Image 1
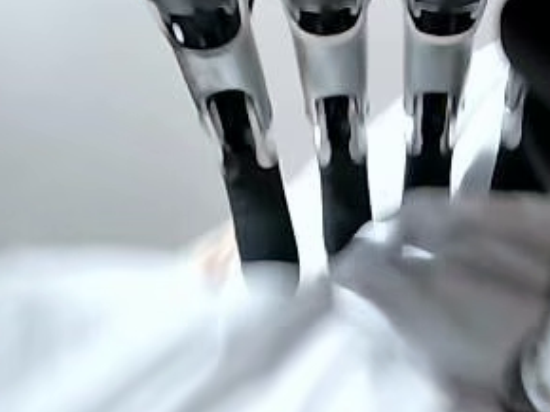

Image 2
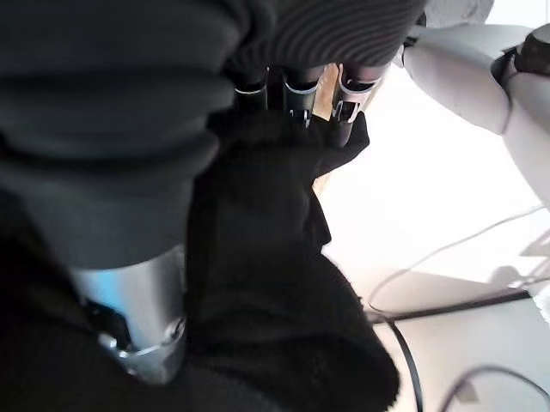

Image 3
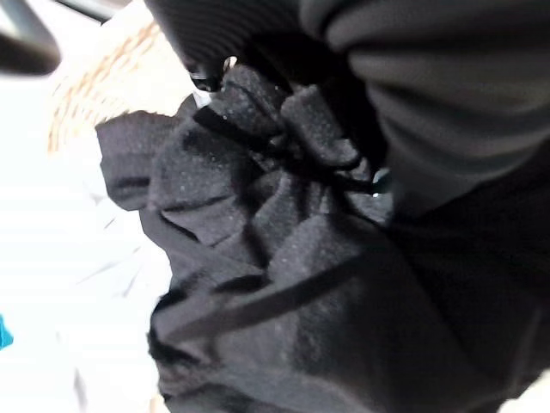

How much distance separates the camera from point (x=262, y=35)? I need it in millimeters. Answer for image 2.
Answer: 73 millimetres
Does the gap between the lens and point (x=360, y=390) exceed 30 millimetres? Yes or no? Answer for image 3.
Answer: yes
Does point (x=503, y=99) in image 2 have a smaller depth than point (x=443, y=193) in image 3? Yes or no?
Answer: no
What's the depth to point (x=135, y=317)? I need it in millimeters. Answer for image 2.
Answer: 84 millimetres
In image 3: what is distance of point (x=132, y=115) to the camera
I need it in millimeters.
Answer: 101 millimetres
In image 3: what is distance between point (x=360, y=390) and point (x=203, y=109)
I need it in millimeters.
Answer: 91 millimetres
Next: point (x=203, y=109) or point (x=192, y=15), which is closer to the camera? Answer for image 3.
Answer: point (x=192, y=15)
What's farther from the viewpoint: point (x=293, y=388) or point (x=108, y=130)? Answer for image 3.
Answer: point (x=108, y=130)
